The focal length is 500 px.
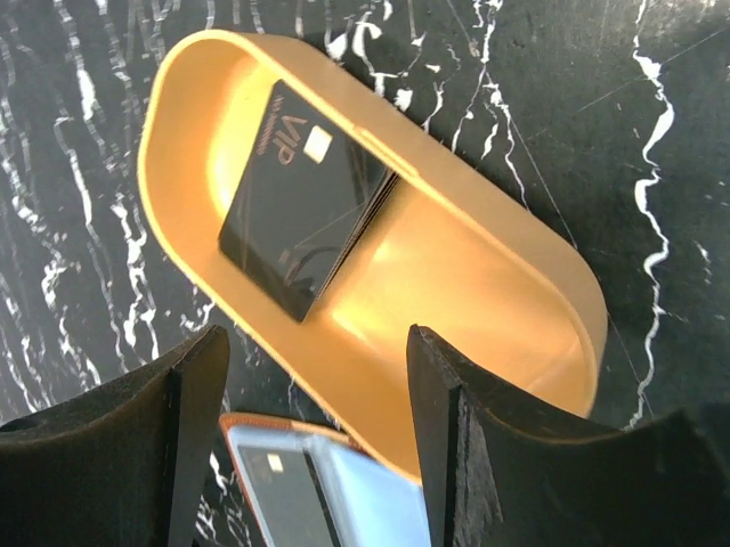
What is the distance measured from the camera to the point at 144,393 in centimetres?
9.0

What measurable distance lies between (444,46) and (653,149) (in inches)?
2.92

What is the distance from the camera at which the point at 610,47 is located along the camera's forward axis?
0.482 ft

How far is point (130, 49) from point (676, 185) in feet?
0.821

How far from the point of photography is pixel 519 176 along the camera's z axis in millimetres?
173

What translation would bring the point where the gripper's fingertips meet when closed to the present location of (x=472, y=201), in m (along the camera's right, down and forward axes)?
(0.047, -0.041, 0.001)

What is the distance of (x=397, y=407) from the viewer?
208 millimetres

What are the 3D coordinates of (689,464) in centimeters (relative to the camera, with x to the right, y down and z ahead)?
(2.4, 1.4, 3.7)

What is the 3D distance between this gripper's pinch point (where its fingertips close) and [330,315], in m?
0.076

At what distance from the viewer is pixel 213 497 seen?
0.368 metres

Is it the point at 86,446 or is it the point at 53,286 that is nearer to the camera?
the point at 86,446

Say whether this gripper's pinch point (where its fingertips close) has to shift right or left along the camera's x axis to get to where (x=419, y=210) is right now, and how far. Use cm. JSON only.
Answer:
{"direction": "right", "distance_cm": 3.6}

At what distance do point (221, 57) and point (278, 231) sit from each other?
0.070 meters

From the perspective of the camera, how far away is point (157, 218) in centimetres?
21.3

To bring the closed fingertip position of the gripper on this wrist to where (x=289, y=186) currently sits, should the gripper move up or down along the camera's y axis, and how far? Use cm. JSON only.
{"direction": "up", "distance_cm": 5.3}

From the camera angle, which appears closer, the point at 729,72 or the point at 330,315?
the point at 729,72

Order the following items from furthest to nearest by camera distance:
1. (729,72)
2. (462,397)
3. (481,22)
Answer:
(481,22), (729,72), (462,397)

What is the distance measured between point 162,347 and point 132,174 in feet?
0.388

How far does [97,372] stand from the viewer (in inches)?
15.61

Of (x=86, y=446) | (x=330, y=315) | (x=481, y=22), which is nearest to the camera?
(x=86, y=446)

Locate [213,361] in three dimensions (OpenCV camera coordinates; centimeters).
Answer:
(-4.0, 2.3, 12.7)

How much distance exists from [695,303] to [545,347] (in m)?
0.048

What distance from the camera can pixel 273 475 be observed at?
0.285 meters

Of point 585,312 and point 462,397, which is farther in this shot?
point 585,312

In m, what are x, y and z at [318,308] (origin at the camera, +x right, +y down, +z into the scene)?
(-0.021, 0.016, 0.224)

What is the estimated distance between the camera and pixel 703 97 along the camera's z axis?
140 millimetres
